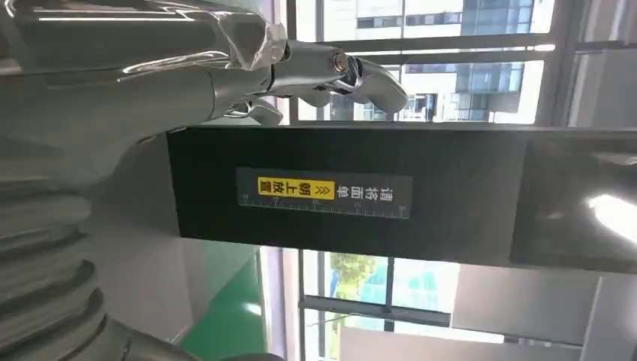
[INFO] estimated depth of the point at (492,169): 29.7cm
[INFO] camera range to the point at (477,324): 182.9cm
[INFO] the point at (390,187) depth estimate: 32.6cm
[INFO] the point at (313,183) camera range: 34.7cm
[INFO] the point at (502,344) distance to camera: 186.2cm
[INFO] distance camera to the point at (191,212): 39.2cm
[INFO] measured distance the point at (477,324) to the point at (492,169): 188.5cm
